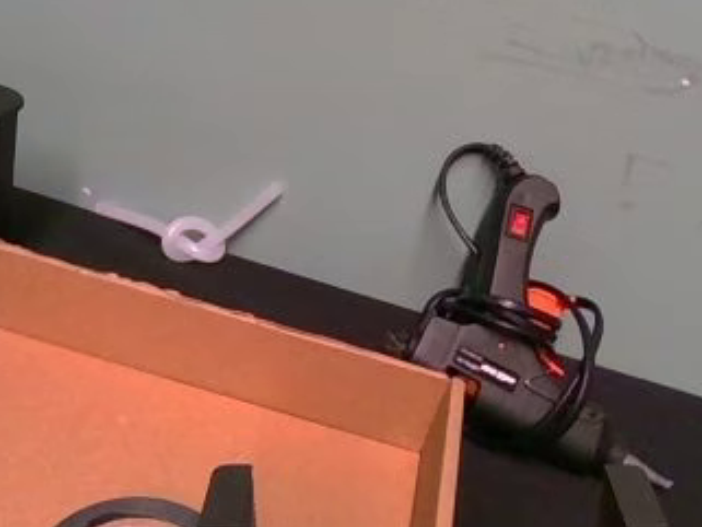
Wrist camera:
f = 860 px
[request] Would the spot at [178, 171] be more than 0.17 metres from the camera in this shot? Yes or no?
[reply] yes
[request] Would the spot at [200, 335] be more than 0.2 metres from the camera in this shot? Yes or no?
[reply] yes
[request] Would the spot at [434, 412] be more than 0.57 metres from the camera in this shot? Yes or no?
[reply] no
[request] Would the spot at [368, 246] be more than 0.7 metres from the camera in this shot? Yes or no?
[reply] no
